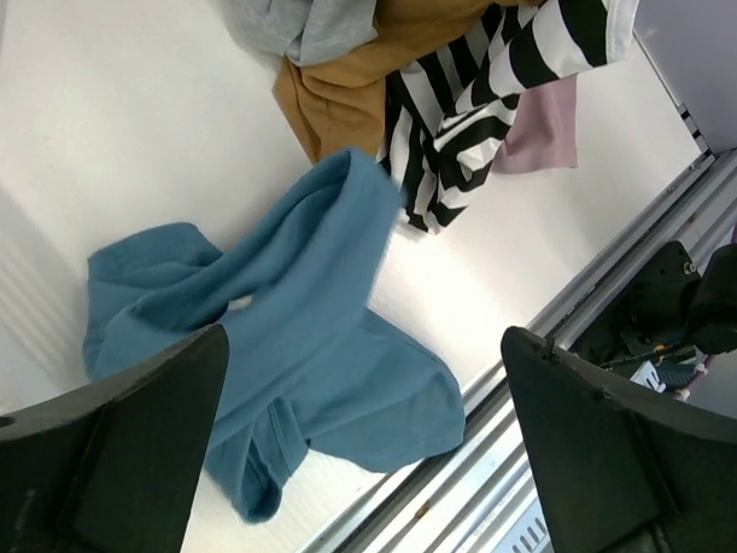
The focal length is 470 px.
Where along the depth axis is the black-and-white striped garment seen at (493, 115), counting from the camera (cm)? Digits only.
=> 38.9
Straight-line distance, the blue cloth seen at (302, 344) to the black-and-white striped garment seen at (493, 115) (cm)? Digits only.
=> 24.5
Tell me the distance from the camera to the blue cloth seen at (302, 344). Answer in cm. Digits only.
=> 31.0
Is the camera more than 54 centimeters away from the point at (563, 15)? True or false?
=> false
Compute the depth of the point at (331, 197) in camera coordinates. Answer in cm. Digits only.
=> 32.3
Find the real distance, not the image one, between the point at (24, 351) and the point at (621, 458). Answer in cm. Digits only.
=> 35.9
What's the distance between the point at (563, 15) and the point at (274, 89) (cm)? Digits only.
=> 23.5
